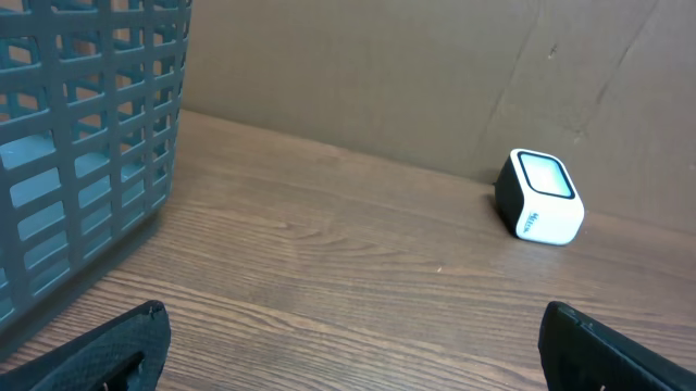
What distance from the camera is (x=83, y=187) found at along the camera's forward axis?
0.21 metres

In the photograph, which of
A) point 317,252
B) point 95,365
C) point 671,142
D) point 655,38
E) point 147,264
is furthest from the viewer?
point 671,142

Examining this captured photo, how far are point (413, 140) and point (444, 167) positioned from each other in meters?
0.07

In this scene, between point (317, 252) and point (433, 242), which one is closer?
point (317, 252)

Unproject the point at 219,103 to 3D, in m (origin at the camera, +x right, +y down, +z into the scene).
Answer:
(-0.232, -0.166, 0.628)

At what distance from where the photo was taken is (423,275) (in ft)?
1.23

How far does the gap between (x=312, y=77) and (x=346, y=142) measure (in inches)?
4.92

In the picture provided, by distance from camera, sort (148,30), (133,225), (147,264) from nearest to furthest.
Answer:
(148,30), (133,225), (147,264)

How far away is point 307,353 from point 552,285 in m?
0.30

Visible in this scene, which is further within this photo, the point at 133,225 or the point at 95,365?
the point at 133,225

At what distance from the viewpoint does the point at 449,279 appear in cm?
37.7

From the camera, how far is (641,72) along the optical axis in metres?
0.52

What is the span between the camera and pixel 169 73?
27.0 cm

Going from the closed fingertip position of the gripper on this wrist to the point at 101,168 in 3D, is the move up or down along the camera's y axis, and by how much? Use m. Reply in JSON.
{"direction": "up", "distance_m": 0.052}

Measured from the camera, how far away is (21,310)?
0.21 metres

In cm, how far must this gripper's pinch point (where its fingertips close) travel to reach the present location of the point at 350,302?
23.4

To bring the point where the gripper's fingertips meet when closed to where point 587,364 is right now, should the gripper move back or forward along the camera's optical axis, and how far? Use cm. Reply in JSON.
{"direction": "back", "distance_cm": 2.3}

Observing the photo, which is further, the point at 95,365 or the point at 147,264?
the point at 147,264

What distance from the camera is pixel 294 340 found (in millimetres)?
274

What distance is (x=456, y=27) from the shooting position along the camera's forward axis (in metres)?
0.52

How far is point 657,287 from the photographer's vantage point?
453 millimetres

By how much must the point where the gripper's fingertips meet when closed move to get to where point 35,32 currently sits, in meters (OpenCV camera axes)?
(-0.137, -0.106, 0.059)

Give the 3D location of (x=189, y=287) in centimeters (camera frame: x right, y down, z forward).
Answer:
(-13.4, 7.6, 29.5)

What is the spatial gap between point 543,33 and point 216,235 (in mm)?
524

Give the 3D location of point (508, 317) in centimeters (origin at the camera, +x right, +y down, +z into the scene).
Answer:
(15.7, 11.9, 34.6)

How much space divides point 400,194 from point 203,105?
15.42 inches

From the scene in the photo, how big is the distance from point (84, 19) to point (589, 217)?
69.7 centimetres
